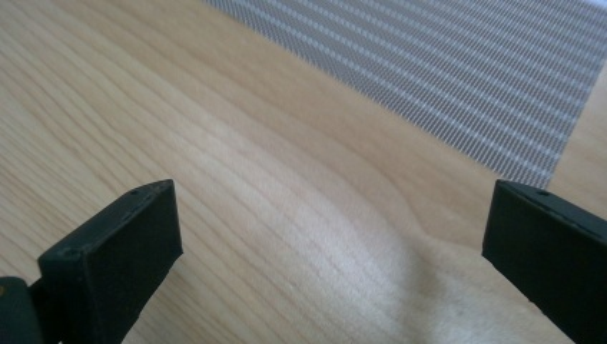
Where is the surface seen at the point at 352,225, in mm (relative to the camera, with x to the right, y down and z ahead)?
(20, 22, 125)

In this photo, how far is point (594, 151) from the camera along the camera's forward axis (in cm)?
14.3

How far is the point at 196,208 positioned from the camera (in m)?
0.127

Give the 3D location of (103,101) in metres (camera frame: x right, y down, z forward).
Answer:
(-0.098, -0.035, 0.152)

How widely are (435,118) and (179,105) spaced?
0.124 m

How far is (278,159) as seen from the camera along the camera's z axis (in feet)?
0.453

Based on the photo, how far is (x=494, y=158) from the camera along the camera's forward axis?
0.140 m

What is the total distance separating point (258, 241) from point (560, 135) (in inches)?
5.86

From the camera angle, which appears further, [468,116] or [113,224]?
[468,116]

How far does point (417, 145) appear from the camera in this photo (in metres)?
0.143

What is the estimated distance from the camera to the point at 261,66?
16.4 centimetres

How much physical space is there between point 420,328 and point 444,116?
9.6 centimetres

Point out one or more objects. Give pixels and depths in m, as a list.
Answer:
- placemat [458, 79]: 0.162 m

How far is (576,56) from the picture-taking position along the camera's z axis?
0.563ft

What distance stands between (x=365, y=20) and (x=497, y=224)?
0.145 meters

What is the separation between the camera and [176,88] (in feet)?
0.512

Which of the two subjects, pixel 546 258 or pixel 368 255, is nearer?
pixel 546 258

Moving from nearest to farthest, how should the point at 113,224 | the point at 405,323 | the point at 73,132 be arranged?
the point at 113,224 < the point at 405,323 < the point at 73,132
